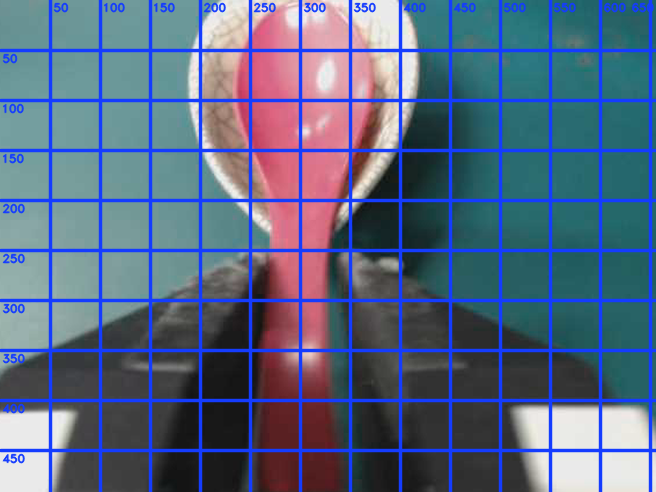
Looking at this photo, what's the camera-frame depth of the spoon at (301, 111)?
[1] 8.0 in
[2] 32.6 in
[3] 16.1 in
1
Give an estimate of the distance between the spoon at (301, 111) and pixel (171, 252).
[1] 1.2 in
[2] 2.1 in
2
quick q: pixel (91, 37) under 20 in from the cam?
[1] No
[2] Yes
2
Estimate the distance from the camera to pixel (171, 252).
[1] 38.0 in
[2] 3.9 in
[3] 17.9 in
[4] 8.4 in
4
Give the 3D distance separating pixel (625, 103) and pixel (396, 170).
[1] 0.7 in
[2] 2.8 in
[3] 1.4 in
2
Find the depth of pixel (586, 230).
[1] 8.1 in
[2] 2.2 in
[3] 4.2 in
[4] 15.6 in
1
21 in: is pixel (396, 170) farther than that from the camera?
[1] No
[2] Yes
1
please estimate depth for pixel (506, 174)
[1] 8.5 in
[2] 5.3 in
1
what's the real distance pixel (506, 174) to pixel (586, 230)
1.1 in
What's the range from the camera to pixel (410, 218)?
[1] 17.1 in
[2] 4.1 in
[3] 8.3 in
3
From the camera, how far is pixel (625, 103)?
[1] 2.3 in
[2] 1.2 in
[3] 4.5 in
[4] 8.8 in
4
